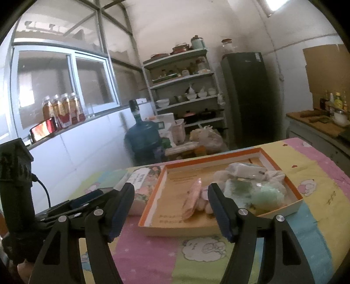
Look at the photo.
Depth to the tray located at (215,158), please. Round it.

That's 15 in.

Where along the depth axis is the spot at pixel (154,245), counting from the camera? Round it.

Maybe 8 in.

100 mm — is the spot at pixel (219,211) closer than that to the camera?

Yes

